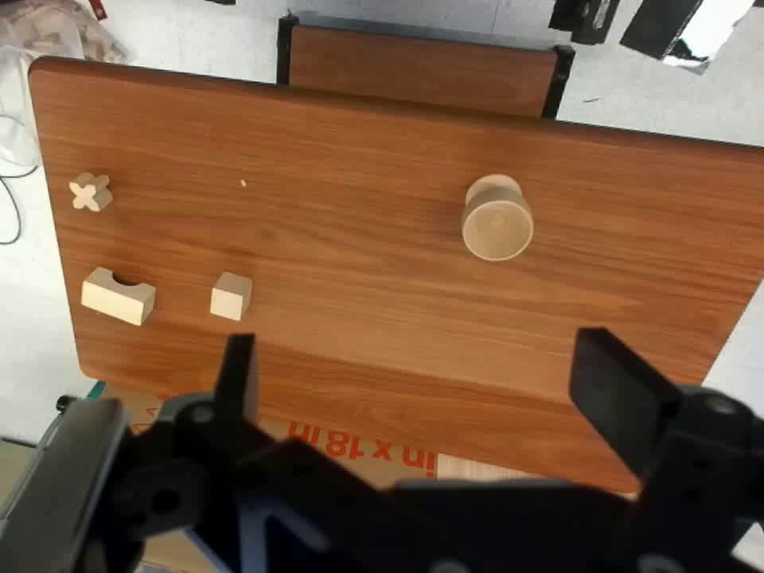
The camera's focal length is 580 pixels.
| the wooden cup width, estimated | 4.7 cm |
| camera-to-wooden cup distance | 40.3 cm |
